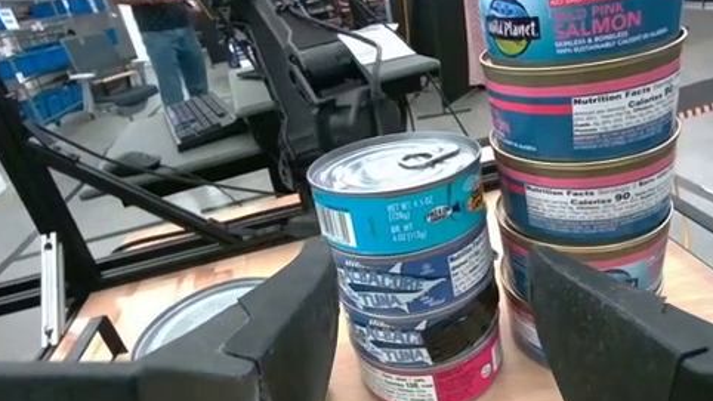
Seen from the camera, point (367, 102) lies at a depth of 19.0 in.
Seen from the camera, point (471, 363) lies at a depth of 9.6 in.
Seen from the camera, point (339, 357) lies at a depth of 12.0 in.
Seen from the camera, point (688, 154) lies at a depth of 100.6 in.
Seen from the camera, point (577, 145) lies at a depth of 7.6 in.
